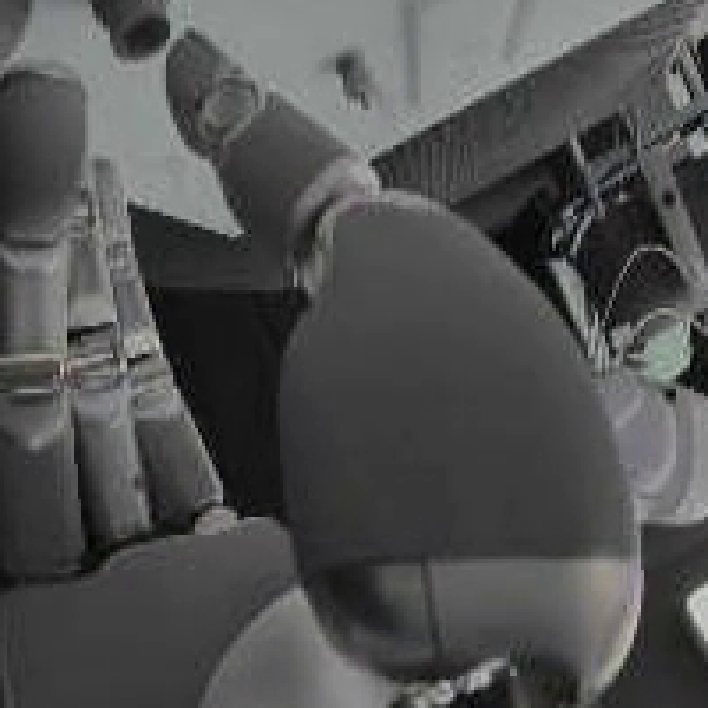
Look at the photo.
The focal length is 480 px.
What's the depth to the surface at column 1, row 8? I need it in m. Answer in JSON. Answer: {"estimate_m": 0.070}
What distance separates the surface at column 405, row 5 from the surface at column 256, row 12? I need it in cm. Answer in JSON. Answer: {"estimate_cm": 6.9}
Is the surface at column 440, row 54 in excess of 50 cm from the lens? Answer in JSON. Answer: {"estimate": false}
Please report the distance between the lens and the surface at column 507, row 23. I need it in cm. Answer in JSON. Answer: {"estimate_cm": 21.7}
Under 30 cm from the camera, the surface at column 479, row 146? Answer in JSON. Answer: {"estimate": false}
